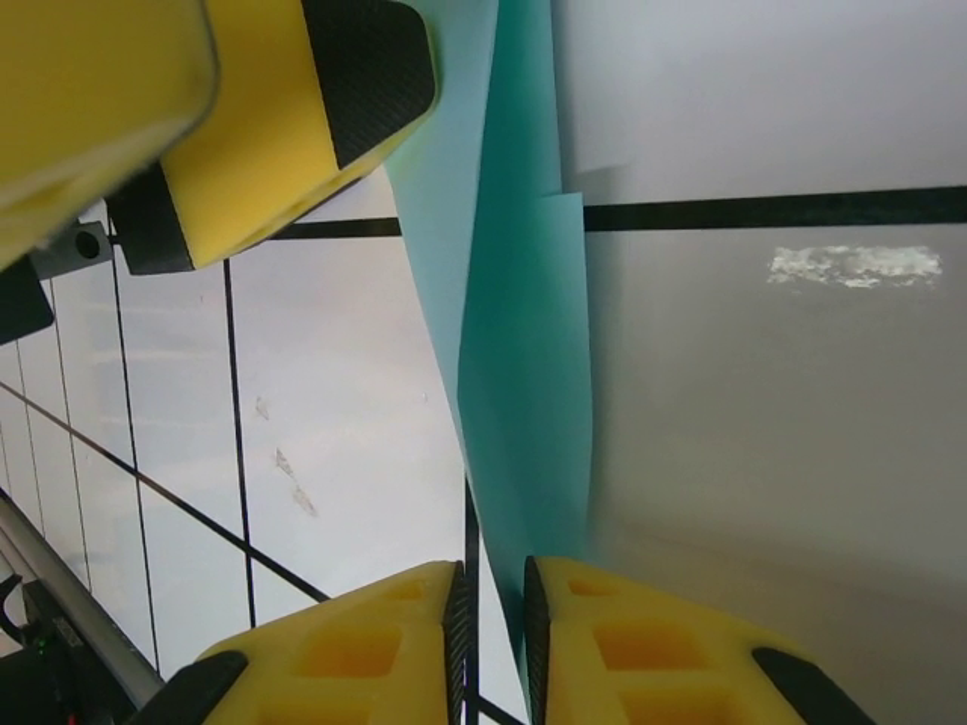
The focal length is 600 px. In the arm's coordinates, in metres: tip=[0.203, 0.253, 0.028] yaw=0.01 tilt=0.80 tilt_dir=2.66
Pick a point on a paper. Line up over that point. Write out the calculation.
Paper: pixel (522, 348)
Spot straight below the gripper: (555, 556)
Gap right in the picture ~ -0.006 m
Gap up in the picture ~ 0.037 m
Picture right, in the arm's axes = (cos(yaw), sin(yaw)) = (cos(0.01), sin(0.01)) = (1.000, 0.010)
Picture up, in the arm's axes = (-sin(yaw), cos(yaw)) = (-0.010, 1.000)
Move = gap right * picture right + gap up * picture up = -0.006 * (1.000, 0.010) + 0.037 * (-0.010, 1.000) = (-0.006, 0.037) m
New position = tip + move = (0.203, 0.253) + (-0.006, 0.037) = (0.197, 0.290) m
Length of the move = sqrt((-0.006)**2 + 0.037**2) = 0.037 m
Already lined up (within 0.02 m)? 0.037 >= 0.02, so no
